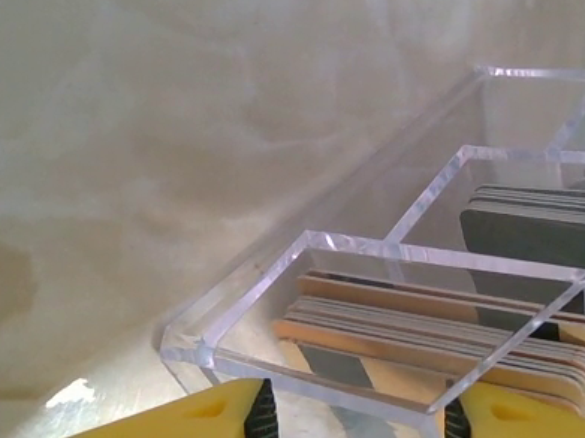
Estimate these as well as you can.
**Question:** Estimate depth: the spot at (183,165). (in mm) No need to be exact.
**Answer:** About 96 mm.

**Question:** Does the camera see the spot at (223,304) at a greater distance than the spot at (536,76)?
**Answer:** No.

**Question:** What distance is the spot at (9,269) from the camera at in mm? No need to be exact.
**Answer:** About 85 mm.

**Question:** Range to the spot at (44,242) in mm? No need to be exact.
**Answer:** About 87 mm.

**Question:** what is distance of the spot at (440,350) to the camera
(in mm) No need to be exact.
**Answer:** About 86 mm.

**Question:** what is distance between the spot at (536,76) and the spot at (44,242)
(in mm) No need to be exact.
**Answer:** About 121 mm.

**Question:** How far does the camera sit from the spot at (283,15) in mm? No need to be exact.
**Answer:** About 98 mm.

